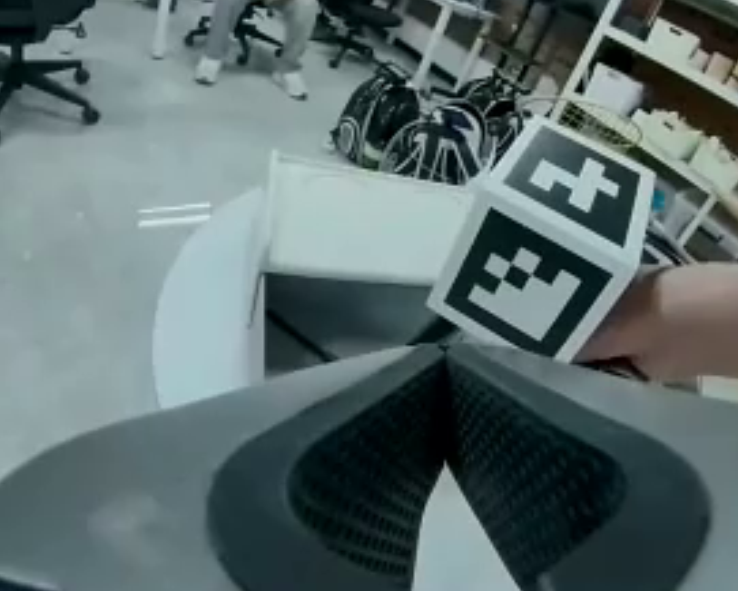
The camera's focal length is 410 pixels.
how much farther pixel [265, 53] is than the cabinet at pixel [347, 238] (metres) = 1.95
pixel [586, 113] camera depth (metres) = 1.85
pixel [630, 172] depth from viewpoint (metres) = 0.15
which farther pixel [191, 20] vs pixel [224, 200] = pixel [191, 20]
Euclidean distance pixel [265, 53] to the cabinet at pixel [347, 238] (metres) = 2.51
